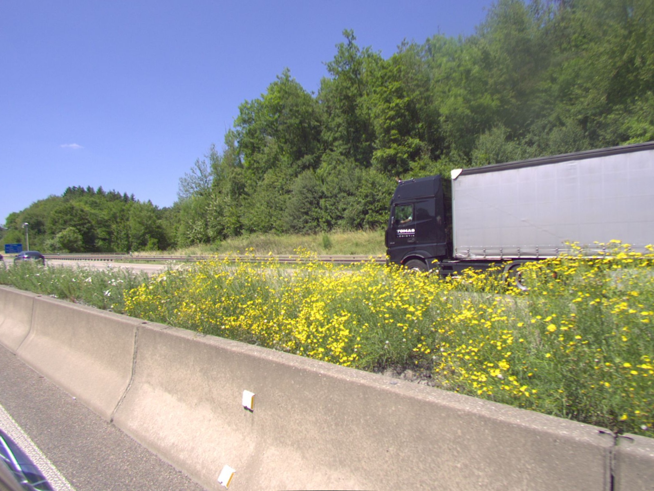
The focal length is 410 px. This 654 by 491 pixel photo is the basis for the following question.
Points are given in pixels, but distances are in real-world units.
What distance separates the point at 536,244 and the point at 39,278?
12.7m

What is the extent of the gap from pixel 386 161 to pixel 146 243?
163 feet

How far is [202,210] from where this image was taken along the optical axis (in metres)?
51.4

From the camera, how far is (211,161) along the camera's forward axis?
2357 inches

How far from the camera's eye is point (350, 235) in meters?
34.6

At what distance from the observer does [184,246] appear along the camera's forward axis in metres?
52.0

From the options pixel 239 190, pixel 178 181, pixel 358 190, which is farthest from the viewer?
pixel 178 181

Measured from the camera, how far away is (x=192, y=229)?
51352mm

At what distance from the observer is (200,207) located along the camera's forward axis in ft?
176

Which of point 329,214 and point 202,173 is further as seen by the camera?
point 202,173

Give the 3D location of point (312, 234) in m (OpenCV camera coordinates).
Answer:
(-1.31, -1.02, 37.77)

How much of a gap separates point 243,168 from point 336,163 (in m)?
22.2

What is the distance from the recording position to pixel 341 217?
36.8 m

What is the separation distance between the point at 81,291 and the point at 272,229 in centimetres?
3570

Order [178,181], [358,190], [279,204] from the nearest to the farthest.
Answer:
[358,190]
[279,204]
[178,181]

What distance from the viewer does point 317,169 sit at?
45245 mm

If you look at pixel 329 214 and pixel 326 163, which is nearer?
pixel 329 214

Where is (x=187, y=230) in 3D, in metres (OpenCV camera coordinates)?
(-17.59, -1.78, 51.25)

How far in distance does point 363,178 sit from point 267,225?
1171cm

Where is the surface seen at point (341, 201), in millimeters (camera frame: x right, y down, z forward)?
(1291, -3769, 35886)

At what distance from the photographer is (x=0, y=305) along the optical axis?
7388mm

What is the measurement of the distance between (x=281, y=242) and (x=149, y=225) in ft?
128

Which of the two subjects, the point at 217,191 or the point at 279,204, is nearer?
the point at 279,204
